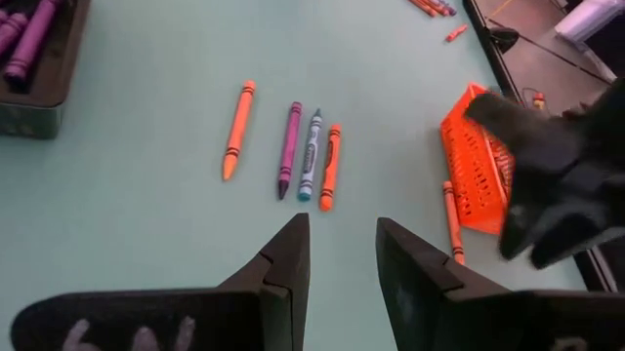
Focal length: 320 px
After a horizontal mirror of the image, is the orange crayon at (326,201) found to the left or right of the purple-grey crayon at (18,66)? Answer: left
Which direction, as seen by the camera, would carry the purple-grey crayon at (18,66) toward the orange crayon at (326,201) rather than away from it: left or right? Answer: right
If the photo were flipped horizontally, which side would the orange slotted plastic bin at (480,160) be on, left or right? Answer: left
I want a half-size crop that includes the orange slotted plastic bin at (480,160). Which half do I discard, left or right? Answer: left
